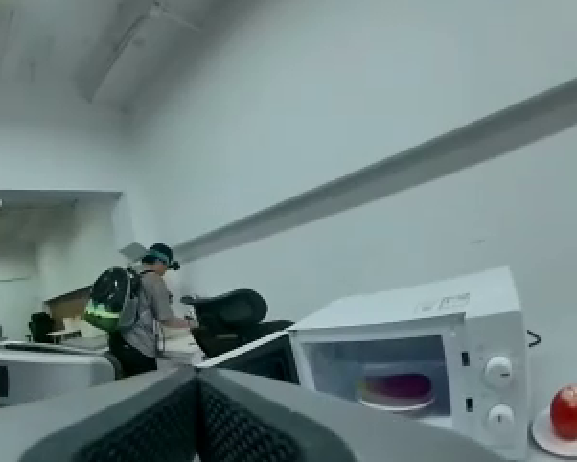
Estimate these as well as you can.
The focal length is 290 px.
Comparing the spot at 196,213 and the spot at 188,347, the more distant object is the spot at 196,213.
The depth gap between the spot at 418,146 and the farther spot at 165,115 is 0.9 metres.
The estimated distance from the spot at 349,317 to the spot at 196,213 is 1.8 metres.
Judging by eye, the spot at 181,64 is 2.2 metres from the camera.
